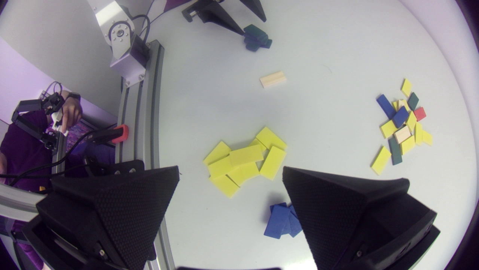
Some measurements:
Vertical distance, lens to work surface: 236 millimeters
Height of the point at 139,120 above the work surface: 38 millimeters
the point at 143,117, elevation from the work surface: 39 millimeters
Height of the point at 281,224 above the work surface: 22 millimeters
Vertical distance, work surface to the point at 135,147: 36 millimeters
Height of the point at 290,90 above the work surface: 0 millimeters
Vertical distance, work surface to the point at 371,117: 0 millimeters
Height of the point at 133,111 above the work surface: 40 millimeters
